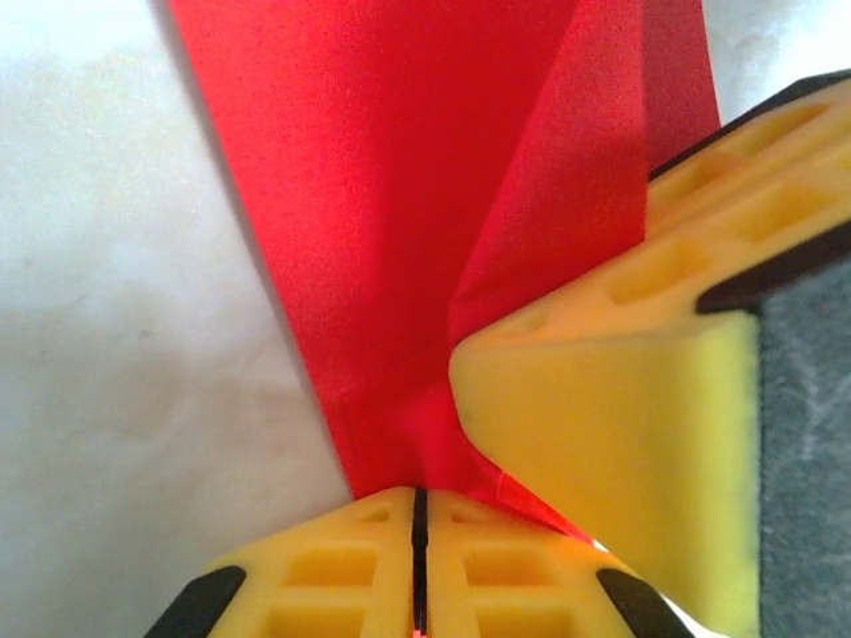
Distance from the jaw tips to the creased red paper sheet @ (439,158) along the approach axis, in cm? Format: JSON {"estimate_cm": 0.7}
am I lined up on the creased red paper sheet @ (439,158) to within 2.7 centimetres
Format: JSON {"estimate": false}
